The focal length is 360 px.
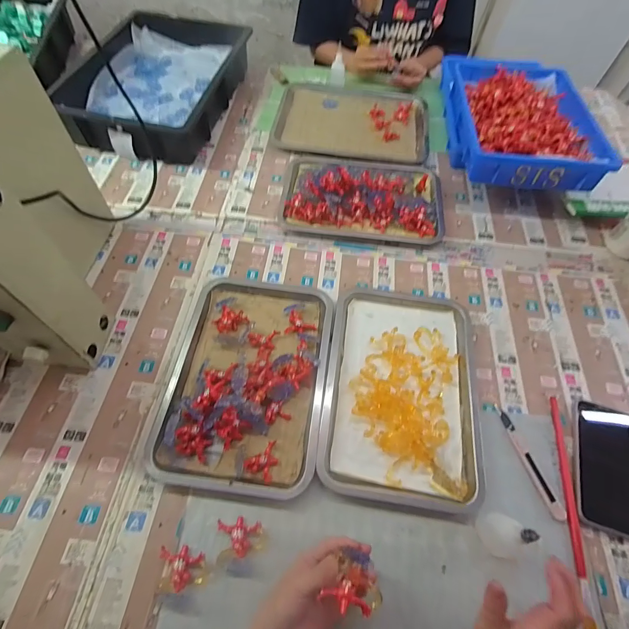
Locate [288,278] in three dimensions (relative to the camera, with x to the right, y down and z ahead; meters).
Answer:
(-0.046, -0.063, 0.625)

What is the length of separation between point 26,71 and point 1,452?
1.587 feet

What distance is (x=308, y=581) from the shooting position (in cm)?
35.0

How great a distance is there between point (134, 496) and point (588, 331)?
2.352 feet

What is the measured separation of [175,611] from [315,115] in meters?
0.948

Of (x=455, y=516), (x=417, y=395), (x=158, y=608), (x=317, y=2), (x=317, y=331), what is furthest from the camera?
(x=317, y=2)

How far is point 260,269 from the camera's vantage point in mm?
633

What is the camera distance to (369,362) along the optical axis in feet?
1.758

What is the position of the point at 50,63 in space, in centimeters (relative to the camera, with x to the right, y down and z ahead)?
(-65.5, -62.2, 88.2)

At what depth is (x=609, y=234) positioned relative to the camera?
66.4cm

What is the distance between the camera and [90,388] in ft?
1.680

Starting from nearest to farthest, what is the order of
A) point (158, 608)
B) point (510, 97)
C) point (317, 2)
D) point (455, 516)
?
1. point (158, 608)
2. point (455, 516)
3. point (510, 97)
4. point (317, 2)

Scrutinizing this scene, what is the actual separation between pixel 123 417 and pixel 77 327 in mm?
136

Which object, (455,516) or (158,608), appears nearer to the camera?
(158,608)

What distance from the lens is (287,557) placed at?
41.1 cm

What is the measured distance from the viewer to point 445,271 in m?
0.640

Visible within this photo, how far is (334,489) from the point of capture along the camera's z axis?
1.463ft

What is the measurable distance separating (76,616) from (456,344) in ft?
1.903

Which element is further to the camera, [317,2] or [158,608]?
[317,2]

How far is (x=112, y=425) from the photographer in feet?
1.576

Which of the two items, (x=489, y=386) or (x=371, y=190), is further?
(x=371, y=190)

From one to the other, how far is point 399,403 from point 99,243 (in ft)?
1.887

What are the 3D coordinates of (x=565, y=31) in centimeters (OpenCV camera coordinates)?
(113.6, -127.9, 160.6)
